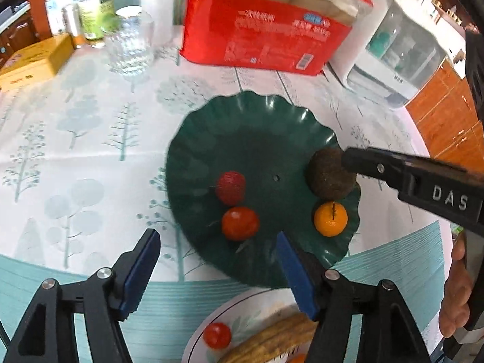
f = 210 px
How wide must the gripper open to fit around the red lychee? About 28 mm.
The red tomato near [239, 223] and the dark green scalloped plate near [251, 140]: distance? About 113 mm.
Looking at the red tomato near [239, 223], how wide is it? About 36 mm.
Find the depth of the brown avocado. About 198 mm.
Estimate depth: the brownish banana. About 142 mm.
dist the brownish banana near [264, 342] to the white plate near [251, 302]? About 48 mm.
